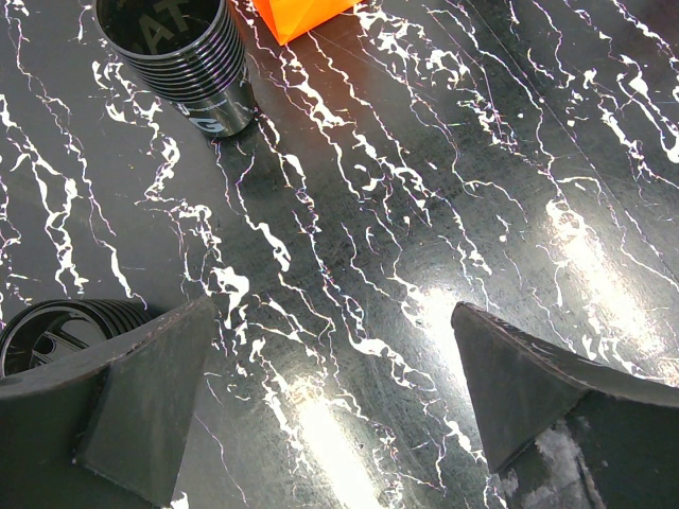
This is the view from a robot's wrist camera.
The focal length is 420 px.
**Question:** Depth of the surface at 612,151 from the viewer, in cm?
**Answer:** The camera is 39.6 cm from the surface at 612,151.

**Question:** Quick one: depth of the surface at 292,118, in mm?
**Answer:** The camera is 414 mm from the surface at 292,118.

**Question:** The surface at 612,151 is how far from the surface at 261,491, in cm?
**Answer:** It comes to 45.3 cm.

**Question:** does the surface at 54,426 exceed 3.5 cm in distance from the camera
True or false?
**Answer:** true

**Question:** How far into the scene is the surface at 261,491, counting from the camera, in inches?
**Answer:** 14.0 in or so.

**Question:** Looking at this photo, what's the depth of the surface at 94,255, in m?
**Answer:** That's 0.397 m.

